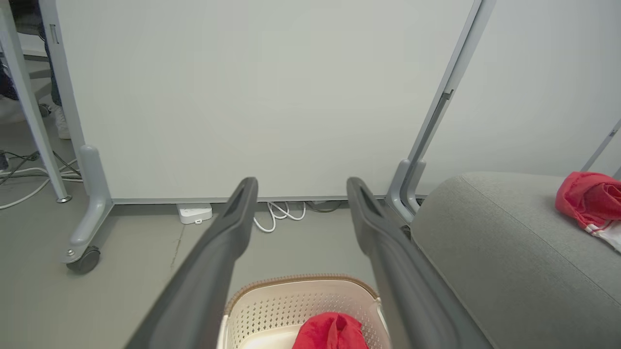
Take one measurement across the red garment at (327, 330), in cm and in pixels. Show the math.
Physical size: about 12.1 cm
Opposite edges: (299, 330), (361, 330)
Apparent size = 361 - 299 = 62 px
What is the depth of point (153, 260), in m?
0.605
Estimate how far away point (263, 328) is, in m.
0.487
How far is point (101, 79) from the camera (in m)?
0.507
